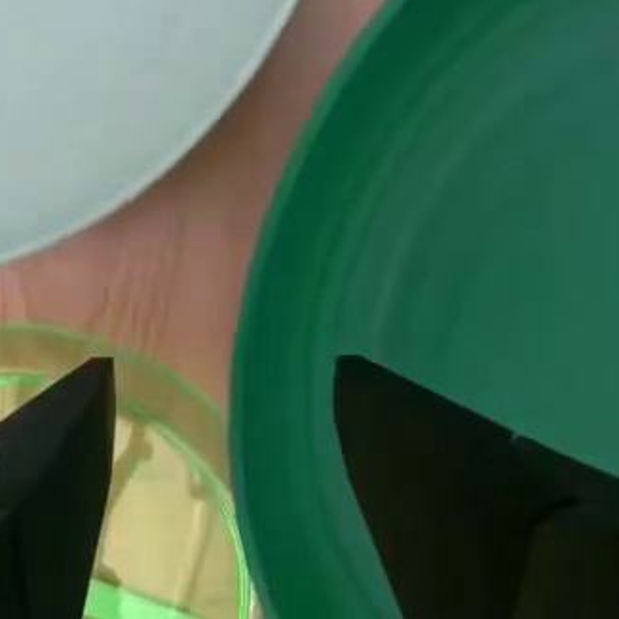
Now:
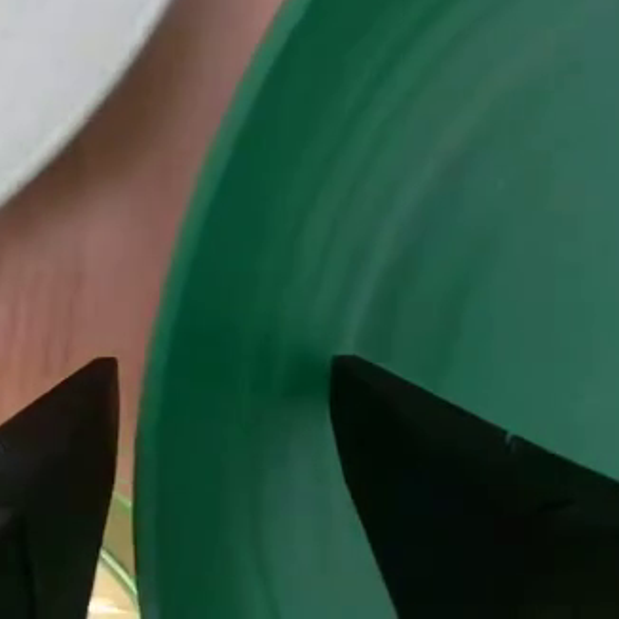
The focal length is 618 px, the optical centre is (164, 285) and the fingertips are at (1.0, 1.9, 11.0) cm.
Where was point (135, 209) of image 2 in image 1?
[227, 194]
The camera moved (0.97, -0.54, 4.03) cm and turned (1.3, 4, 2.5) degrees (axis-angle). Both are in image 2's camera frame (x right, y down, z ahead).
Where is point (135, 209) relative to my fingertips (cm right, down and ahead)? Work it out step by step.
Match in image 1: (227, 194)
Lens distortion: small
With the camera's turn undone = (227, 194) rotated by (-1.3, -4, -2.5) degrees = (180, 207)
Shift in x = 180 − 135 = 45 px
Pixels from centre = 180 − 164 = 16 px
Depth = (focal length × move right − pixels from centre × move ahead) ÷ shift = (618 × 0.97 − 16 × 4.03) ÷ 45 = (599.46 − 64.48) ÷ 45 = 534.98 ÷ 45 = 11.9 cm
Right of the camera = (x − centre x) × depth ÷ focal length = (135 − 164) × 11.9 ÷ 618 = -0.6 cm
Down from the camera = (y − centre y) × depth ÷ focal length = (209 − 285) × 11.9 ÷ 618 = -1.5 cm
From the fingertips = (right, down, depth) − fingertips = (-0.6, -1.5, 11.9) − (1.0, 1.9, 11.0) = (-1.6, -3.4, 0.9) cm
Would the fingertips close on that exact spot? no
